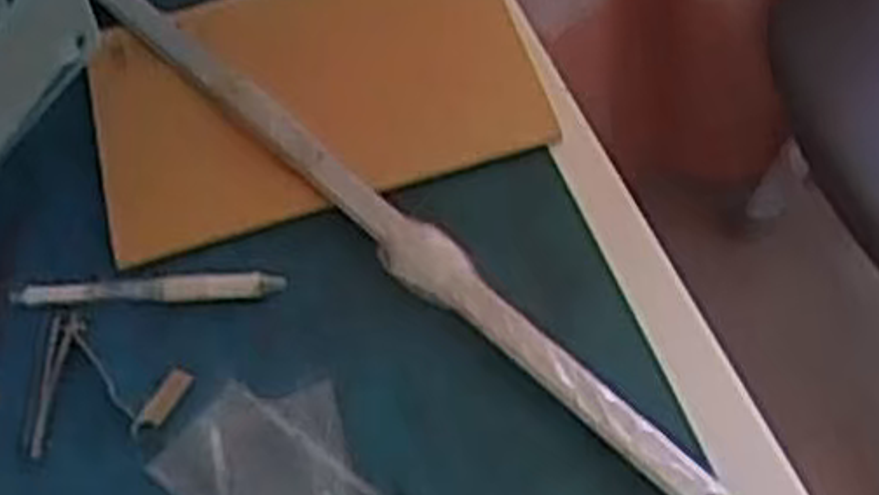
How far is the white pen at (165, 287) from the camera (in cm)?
64.9
